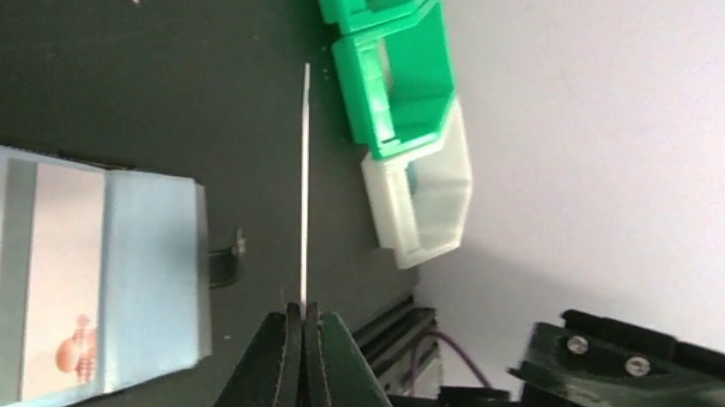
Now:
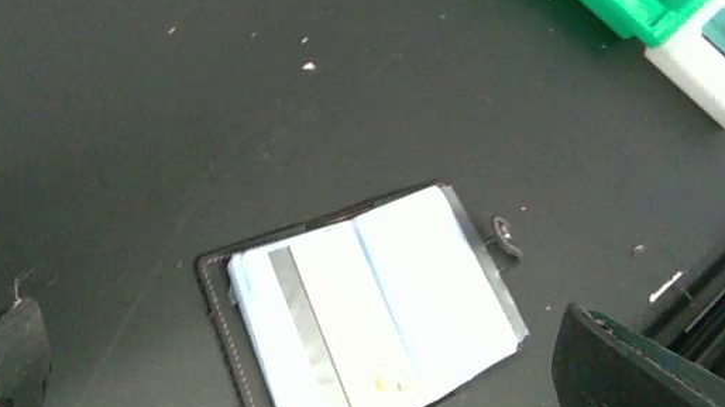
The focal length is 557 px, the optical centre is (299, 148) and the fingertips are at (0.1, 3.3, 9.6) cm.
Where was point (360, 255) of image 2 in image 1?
[100, 211]
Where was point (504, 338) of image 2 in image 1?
[187, 351]
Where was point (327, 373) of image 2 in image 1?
[12, 326]
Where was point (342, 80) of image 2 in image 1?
[156, 32]
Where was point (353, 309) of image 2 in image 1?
[70, 264]
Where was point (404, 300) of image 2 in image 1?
[121, 277]
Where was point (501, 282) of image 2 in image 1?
[207, 296]
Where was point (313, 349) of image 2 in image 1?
[9, 291]
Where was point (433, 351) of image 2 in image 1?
[126, 340]
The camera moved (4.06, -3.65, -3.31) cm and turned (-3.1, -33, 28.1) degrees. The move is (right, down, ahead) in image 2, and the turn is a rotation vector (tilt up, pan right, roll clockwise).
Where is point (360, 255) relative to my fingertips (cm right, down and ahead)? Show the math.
Same point in image 1: (100, 211)
Lens distortion: small
Corrected for the turn = (100, 211) rotated by (3.1, 33, -28.1) degrees = (463, 186)
Shift in x = 463 − 360 = 103 px
Pixels from centre = 463 − 299 = 164 px
Depth = (focal length × move right − pixels from centre × move ahead) / shift = (557 × 4.06 − 164 × (-3.31)) / 103 = (2261.42 − (-542.84)) / 103 = 2804.26 / 103 = 27.2 cm
Right of the camera = (x − centre x) × depth / focal length = (360 − 299) × 27.2 / 557 = 3.0 cm
Down from the camera = (y − centre y) × depth / focal length = (255 − 148) × 27.2 / 557 = 5.2 cm
From the fingertips = (right, down, depth) − fingertips = (3.0, 5.2, 27.2) − (0.1, 3.3, 9.6) = (2.9, 1.9, 17.6) cm
Between the fingers? no
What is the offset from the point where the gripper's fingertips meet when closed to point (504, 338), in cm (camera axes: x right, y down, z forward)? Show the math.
Same point in image 1: (187, 351)
Lens distortion: small
Corrected for the turn = (187, 351) rotated by (3.1, 33, -28.1) degrees = (622, 285)
Shift in x = 622 − 504 = 118 px
Pixels from centre = 622 − 299 = 323 px
Depth = (focal length × move right − pixels from centre × move ahead) / shift = (557 × 4.06 − 323 × (-3.31)) / 118 = (2261.42 − (-1069.13)) / 118 = 3330.55 / 118 = 28.2 cm
Right of the camera = (x − centre x) × depth / focal length = (504 − 299) × 28.2 / 557 = 10.4 cm
Down from the camera = (y − centre y) × depth / focal length = (338 − 148) × 28.2 / 557 = 9.6 cm
From the fingertips = (right, down, depth) − fingertips = (10.4, 9.6, 28.2) − (0.1, 3.3, 9.6) = (10.3, 6.3, 18.6) cm
Between the fingers? no
